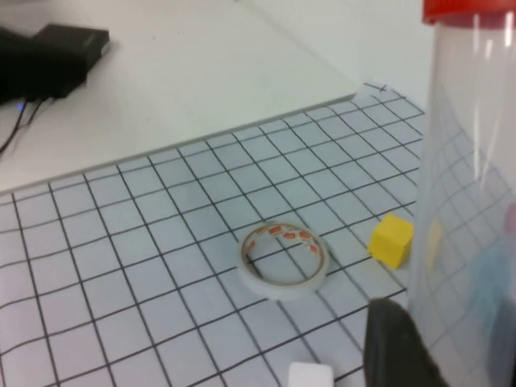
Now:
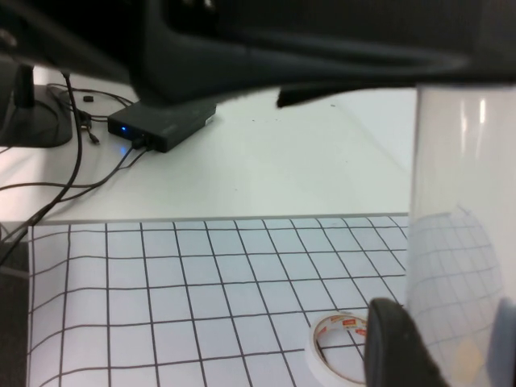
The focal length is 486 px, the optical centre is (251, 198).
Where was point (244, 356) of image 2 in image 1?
[180, 289]
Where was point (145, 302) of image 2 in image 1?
[70, 263]
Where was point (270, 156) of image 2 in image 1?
[176, 77]
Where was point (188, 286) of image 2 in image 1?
[111, 236]
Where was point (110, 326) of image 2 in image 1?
[38, 297]
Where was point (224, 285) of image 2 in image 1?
[148, 225]
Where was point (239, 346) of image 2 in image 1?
[173, 281]
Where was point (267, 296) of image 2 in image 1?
[193, 225]
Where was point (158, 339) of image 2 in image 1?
[90, 296]
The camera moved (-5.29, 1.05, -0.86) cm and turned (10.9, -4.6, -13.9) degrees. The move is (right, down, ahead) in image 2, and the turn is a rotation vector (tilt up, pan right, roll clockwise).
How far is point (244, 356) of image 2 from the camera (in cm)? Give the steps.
Match in image 1: (180, 289)
Lens distortion: small
Without the rotation = (180, 289) rotated by (-10.9, 4.6, 13.9) degrees = (185, 371)
Disparity in x = 185 - 244 = -59 px
Pixels from centre = 185 - 251 = -66 px
Depth = (focal length × move right - pixels from centre × move ahead) / disparity = (486 × (-5.29) - (-66) × (-0.86)) / (-59) = (-2570.94 - 56.76) / (-59) = -2627.7 / (-59) = 44.5 cm
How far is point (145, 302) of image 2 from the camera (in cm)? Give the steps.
Match in image 1: (70, 263)
Lens distortion: small
Without the rotation = (70, 263) rotated by (-10.9, 4.6, 13.9) degrees = (86, 315)
Disparity in x = 86 - 145 = -59 px
Pixels from centre = 86 - 251 = -165 px
Depth = (focal length × move right - pixels from centre × move ahead) / disparity = (486 × (-5.29) - (-165) × (-0.86)) / (-59) = (-2570.94 - 141.9) / (-59) = -2712.84 / (-59) = 46.0 cm
